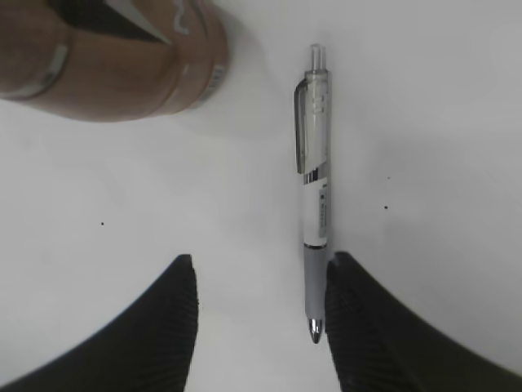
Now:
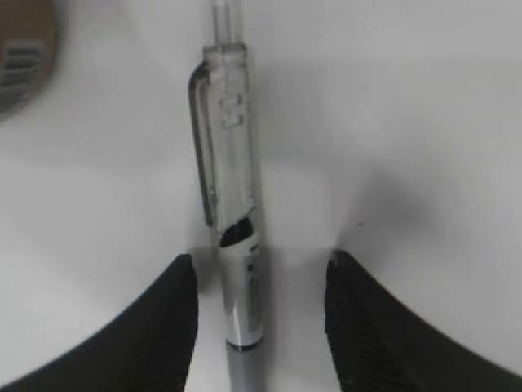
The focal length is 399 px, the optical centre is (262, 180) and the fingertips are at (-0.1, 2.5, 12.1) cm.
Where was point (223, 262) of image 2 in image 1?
[305, 194]
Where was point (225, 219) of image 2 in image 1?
[308, 168]
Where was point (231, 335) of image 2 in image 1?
[307, 238]
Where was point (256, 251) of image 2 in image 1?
[326, 187]
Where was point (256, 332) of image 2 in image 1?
[323, 238]
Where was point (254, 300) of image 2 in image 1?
[323, 218]
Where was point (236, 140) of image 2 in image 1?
[319, 121]
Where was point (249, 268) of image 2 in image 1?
[322, 197]
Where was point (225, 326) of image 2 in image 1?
[303, 235]
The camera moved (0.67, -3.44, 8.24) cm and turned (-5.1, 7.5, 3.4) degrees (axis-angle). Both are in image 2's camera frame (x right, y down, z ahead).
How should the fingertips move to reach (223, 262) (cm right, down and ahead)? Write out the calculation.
Same point in image 1: (305, 194)
Lens distortion: small
Without the rotation = (305, 194) rotated by (5.1, -7.5, -3.4) degrees = (252, 157)
Shift in y = 157 - 262 = -105 px
Pixels from centre = 157 - 180 = -23 px
Depth = (focal length * move down - pixels from centre * move ahead) / shift = (399 * (-3.44) - (-23) * 8.24) / (-105) = (-1372.56 - (-189.52)) / (-105) = -1183.04 / (-105) = 11.3 cm
Right of the camera = (x - centre x) * depth / focal length = (223 - 262) * 11.3 / 399 = -1.1 cm
Down from the camera = (y - centre y) * depth / focal length = (262 - 180) * 11.3 / 399 = 2.3 cm
From the fingertips = (right, down, depth) - fingertips = (-1.1, 2.3, 11.3) - (-0.1, 2.5, 12.1) = (-1.0, -0.2, -0.8) cm
Between the fingers? yes
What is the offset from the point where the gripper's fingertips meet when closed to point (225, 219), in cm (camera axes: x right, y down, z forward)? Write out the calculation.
Same point in image 1: (308, 168)
Lens distortion: small
Without the rotation = (308, 168) rotated by (5.1, -7.5, -3.4) degrees = (254, 131)
Shift in y = 131 - 219 = -88 px
Pixels from centre = 131 - 180 = -49 px
Depth = (focal length * move down - pixels from centre * move ahead) / shift = (399 * (-3.44) - (-49) * 8.24) / (-88) = (-1372.56 - (-403.76)) / (-88) = -968.8 / (-88) = 11.0 cm
Right of the camera = (x - centre x) * depth / focal length = (225 - 262) * 11.0 / 399 = -1.0 cm
Down from the camera = (y - centre y) * depth / focal length = (219 - 180) * 11.0 / 399 = 1.1 cm
From the fingertips = (right, down, depth) - fingertips = (-1.0, 1.1, 11.0) - (-0.1, 2.5, 12.1) = (-0.9, -1.4, -1.1) cm
Between the fingers? maybe
